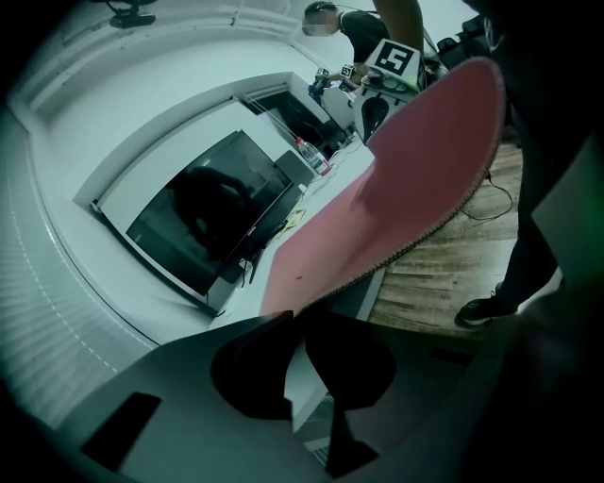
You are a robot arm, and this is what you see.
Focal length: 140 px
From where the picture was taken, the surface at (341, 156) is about 0.792 meters away.
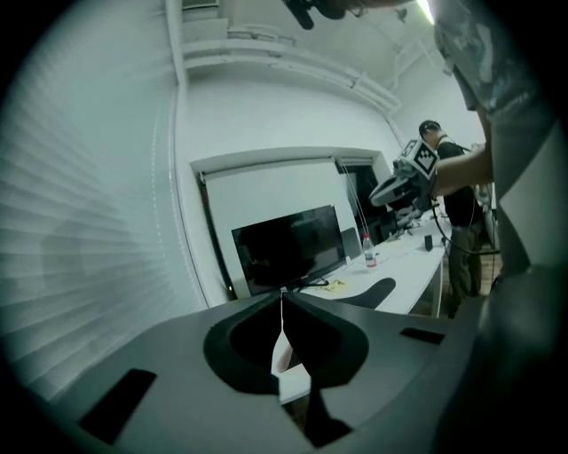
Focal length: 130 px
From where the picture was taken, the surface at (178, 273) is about 0.357 meters away.
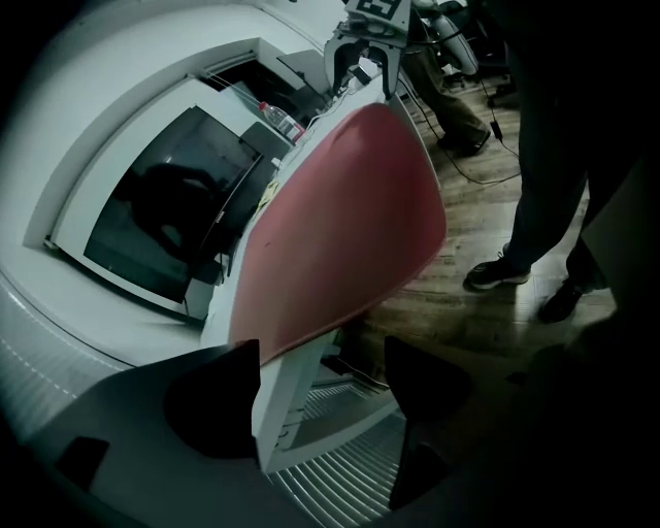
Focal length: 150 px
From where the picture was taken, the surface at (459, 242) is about 0.679 meters away.
